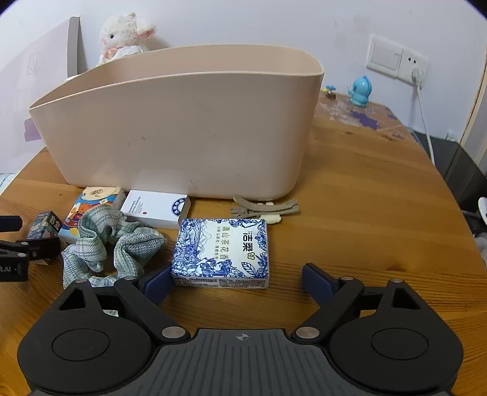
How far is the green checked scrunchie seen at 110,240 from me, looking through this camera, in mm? Around 146 mm.
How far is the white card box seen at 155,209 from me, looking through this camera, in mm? Around 183 mm.
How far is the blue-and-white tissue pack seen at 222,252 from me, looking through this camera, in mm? Around 147 mm.
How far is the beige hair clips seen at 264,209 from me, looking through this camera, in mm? Around 193 mm.
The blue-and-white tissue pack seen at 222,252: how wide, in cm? Around 6.4 cm.
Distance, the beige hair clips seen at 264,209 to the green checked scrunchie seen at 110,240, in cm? Around 12.8 cm.
